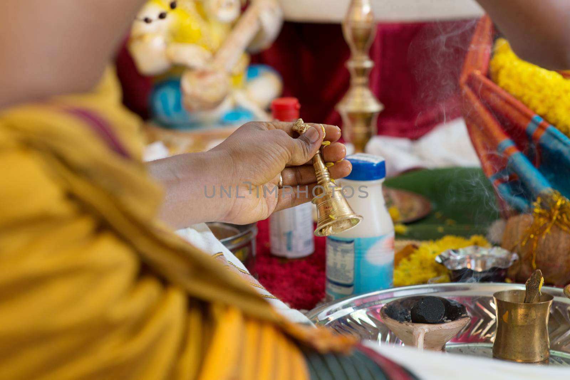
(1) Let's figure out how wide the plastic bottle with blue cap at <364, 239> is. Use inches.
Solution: 3.3 inches
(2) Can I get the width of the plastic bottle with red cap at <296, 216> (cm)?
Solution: 6.7 centimeters
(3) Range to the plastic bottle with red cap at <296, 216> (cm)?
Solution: 126.8 centimeters
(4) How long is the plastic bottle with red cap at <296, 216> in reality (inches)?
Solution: 9.3 inches
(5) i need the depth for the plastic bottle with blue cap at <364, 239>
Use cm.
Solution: 108.7 centimeters
